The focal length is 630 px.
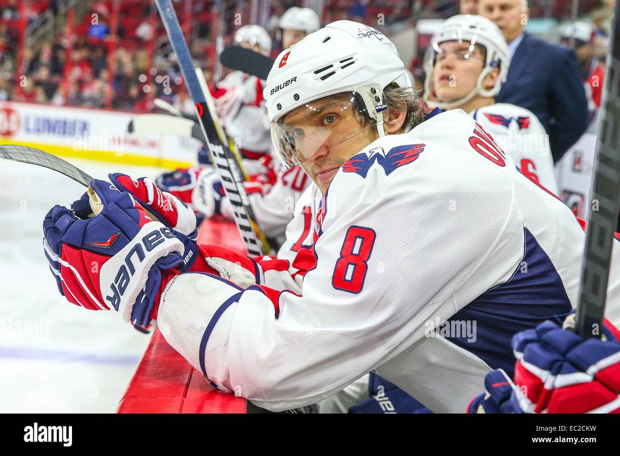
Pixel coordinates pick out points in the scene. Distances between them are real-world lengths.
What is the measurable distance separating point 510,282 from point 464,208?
18cm

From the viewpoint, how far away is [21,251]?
372cm

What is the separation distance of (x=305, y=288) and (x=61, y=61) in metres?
10.1

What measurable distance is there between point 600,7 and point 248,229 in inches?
236

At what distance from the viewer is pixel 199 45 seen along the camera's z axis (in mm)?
11117

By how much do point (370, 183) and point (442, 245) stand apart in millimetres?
163

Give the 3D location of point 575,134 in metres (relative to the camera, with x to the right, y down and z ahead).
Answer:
(1.39, -0.49, 3.30)

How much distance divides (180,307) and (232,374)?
16 centimetres

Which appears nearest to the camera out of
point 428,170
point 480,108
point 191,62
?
point 428,170

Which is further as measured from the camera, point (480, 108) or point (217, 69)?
point (217, 69)

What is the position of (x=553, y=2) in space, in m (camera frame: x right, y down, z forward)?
(3.34, -3.09, 8.62)

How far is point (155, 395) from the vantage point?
3.79 ft

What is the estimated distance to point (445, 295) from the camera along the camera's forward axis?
44.0 inches

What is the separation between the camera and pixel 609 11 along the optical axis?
6270mm

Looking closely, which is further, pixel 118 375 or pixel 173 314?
pixel 118 375

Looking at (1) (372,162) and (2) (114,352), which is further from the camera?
(2) (114,352)

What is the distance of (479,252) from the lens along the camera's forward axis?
1106 millimetres

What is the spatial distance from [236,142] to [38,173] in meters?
3.70

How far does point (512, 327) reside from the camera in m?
1.17

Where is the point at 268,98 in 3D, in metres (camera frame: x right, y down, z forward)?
(-0.09, -0.29, 1.42)

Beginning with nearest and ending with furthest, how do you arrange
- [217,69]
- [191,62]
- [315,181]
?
1. [315,181]
2. [191,62]
3. [217,69]

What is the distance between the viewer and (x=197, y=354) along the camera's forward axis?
1160 millimetres

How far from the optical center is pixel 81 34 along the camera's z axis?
35.3 feet
